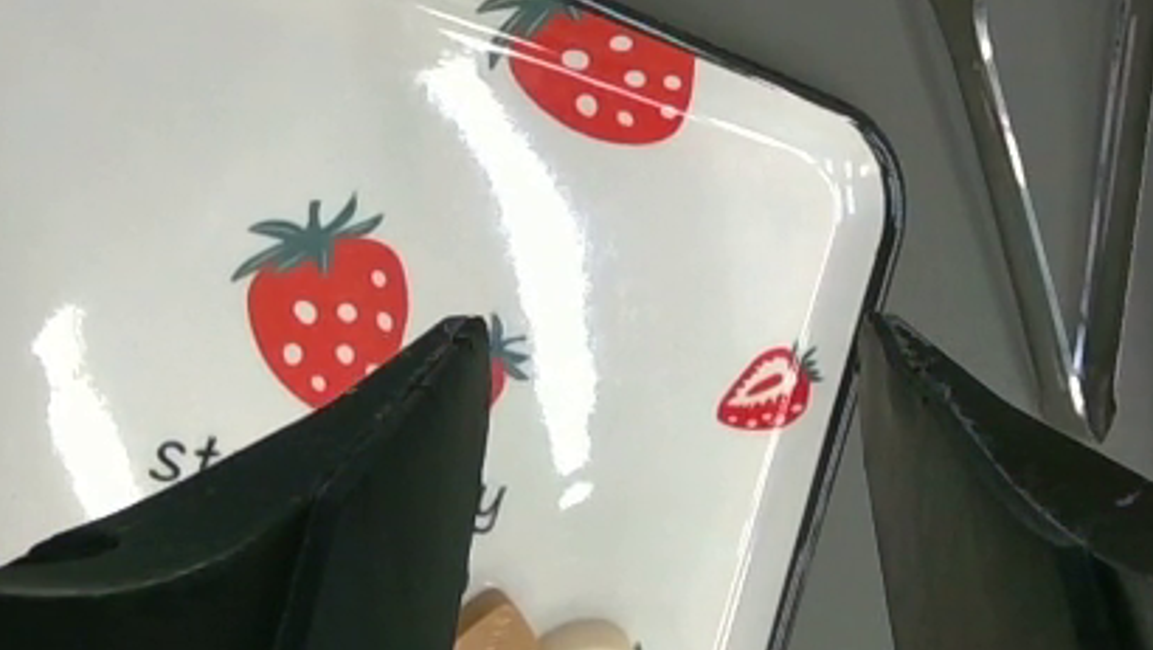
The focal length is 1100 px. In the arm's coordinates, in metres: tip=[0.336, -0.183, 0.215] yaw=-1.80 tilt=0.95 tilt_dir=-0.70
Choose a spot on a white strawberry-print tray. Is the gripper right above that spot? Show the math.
White strawberry-print tray: pixel (147, 130)
Going straight down, the gripper lands at: (321, 234)
Offset right in the picture ≈ -0.045 m
Offset up in the picture ≈ 0.031 m
Picture right, in the arm's axes = (cos(yaw), sin(yaw)) = (cos(-1.80), sin(-1.80)) = (-0.227, -0.974)
Picture up, in the arm's axes = (-sin(yaw), cos(yaw)) = (0.974, -0.227)
Move = offset right · picture right + offset up · picture up = -0.045 · (-0.227, -0.974) + 0.031 · (0.974, -0.227) = (0.040, 0.037) m
New position = tip + move = (0.336, -0.183) + (0.040, 0.037) = (0.376, -0.146) m
Distance to move = √(0.040² + 0.037²) = 0.054 m
Lined up (within 0.02 m)? 0.054 ≥ 0.02, so no
